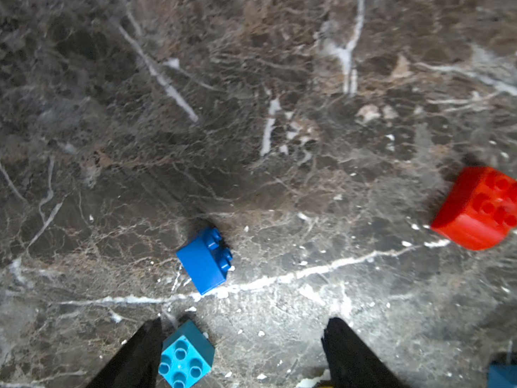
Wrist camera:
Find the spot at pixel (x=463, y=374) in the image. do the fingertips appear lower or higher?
Higher.
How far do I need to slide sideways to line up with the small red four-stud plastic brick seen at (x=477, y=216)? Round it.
15 cm to the right.
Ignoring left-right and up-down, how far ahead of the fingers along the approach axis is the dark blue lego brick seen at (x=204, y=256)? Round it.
5 cm.
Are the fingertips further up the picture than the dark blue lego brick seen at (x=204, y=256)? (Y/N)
N.
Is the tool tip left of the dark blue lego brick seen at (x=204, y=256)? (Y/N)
N.
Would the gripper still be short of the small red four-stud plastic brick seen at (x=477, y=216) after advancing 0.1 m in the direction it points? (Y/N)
N.
